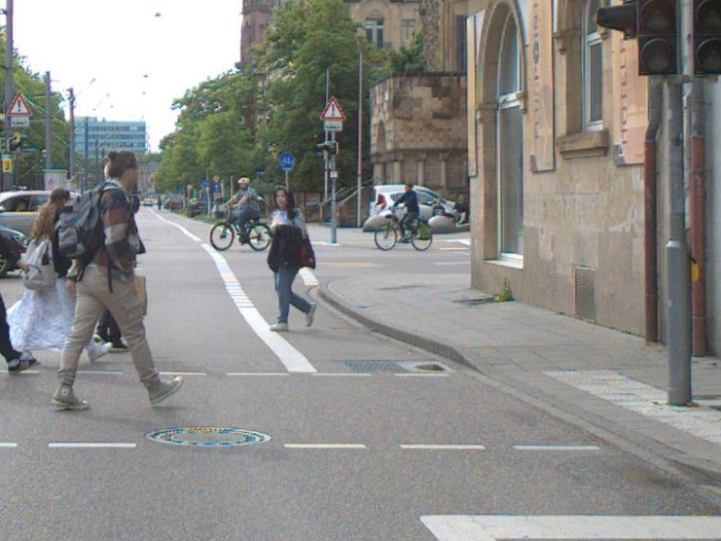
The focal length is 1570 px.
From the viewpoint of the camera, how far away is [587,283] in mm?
17734

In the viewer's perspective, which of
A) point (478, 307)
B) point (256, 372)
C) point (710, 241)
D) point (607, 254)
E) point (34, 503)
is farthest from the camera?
point (478, 307)

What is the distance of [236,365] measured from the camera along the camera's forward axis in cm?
1404

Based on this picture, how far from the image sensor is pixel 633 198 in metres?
16.0

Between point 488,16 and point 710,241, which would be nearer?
point 710,241

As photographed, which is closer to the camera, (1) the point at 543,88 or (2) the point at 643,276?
(2) the point at 643,276

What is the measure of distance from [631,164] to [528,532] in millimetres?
9328

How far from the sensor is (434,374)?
13599mm

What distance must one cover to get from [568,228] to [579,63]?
5.87ft

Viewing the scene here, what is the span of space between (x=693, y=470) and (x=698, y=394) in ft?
9.85

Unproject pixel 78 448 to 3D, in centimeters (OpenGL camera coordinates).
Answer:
(-165, -99, -911)

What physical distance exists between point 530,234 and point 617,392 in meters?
7.96

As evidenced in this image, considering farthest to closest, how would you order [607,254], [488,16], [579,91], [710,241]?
[488,16]
[579,91]
[607,254]
[710,241]

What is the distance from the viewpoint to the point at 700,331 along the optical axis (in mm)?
14406

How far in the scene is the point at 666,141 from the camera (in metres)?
15.0

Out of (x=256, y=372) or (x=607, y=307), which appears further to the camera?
(x=607, y=307)

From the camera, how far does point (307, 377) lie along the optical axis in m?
13.2

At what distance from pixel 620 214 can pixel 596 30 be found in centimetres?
273

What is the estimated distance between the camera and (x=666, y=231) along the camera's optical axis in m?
15.1

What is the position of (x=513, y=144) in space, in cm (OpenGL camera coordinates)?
(214, 170, -2259)

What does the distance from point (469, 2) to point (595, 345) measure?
949 centimetres

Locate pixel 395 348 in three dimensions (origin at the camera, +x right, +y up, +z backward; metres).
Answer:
(0.34, -0.75, -16.21)

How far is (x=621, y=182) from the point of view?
53.9 ft
